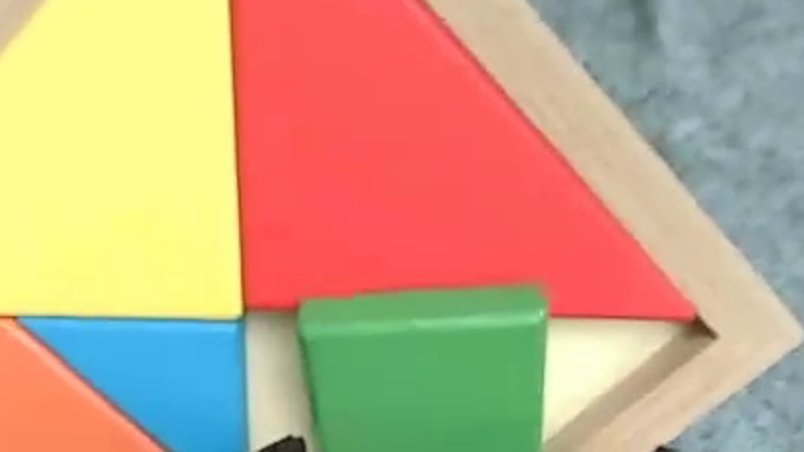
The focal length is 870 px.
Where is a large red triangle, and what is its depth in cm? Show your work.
Location: (393, 127)
Edges: (244, 268), (477, 62)
Span in the image = √((477 − 244)² + (268 − 62)²) = 311 px
True span ≈ 4.4 cm
Distance = focal length × true span / span in the image = 870 × 4.4 / 311 = 12.3 cm
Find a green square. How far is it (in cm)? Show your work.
Location: (426, 385)
Edges: (310, 394), (543, 384)
Span in the image = √((543 − 310)² + (394 − 384)²) = 233 px
True span ≈ 3.5 cm
Distance = focal length × true span / span in the image = 870 × 3.5 / 233 = 13.1 cm
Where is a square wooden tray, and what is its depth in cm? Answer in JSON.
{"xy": [713, 344], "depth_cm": 13.5}
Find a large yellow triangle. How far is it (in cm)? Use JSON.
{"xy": [82, 165], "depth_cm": 12.5}
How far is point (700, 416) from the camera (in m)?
0.14
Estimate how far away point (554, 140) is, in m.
0.12
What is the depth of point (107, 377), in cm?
13.7
